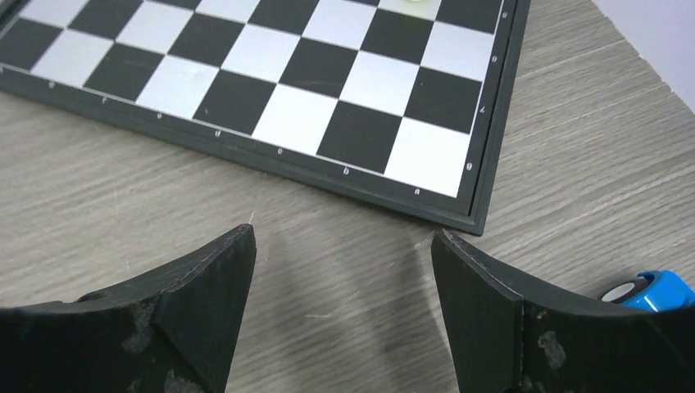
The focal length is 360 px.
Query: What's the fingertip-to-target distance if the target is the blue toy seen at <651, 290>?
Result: 126 millimeters
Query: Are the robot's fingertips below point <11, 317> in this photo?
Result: no
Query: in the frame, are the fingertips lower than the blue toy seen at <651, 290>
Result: no
